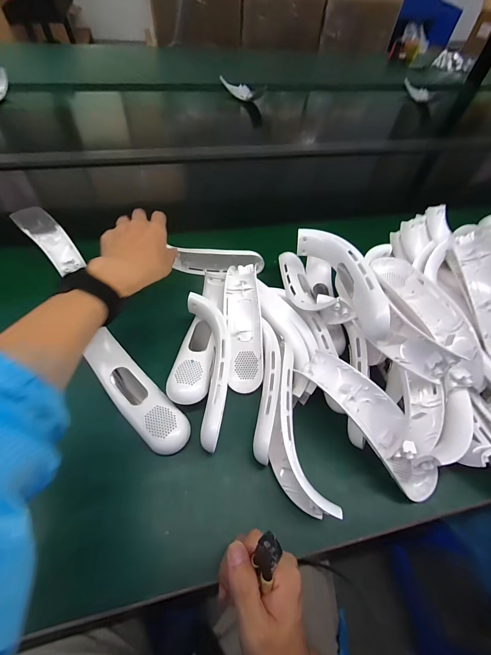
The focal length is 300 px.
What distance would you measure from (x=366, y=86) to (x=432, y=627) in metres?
2.099

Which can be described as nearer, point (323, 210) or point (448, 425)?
point (448, 425)

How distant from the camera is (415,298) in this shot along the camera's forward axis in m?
0.378

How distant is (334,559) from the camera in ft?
3.336

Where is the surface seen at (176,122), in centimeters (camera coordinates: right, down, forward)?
(-36.8, -109.5, 159.8)

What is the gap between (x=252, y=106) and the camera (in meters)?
0.954

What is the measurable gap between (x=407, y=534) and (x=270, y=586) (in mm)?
801

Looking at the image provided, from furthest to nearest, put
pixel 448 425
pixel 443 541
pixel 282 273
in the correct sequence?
pixel 443 541, pixel 282 273, pixel 448 425

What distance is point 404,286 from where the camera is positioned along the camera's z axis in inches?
15.74

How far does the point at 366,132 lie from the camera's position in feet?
5.320

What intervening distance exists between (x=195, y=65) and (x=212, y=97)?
0.522 ft

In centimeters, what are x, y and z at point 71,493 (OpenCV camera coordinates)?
(-19.5, 18.6, 33.5)

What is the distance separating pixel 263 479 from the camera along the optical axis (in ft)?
1.118

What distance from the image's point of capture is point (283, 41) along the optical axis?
1432mm

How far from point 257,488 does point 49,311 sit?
11.03 inches

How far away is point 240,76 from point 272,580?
1.864 metres

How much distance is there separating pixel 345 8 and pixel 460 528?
2.103m

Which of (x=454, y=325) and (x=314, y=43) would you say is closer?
(x=454, y=325)

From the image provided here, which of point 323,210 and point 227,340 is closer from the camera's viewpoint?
point 227,340

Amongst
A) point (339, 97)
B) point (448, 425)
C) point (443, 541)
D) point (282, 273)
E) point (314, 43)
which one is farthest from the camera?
point (339, 97)

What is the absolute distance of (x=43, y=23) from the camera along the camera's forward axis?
3.967 ft

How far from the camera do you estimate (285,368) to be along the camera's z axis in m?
0.363

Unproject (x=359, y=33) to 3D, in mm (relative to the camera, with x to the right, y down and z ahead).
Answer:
(569, -1460, 1490)
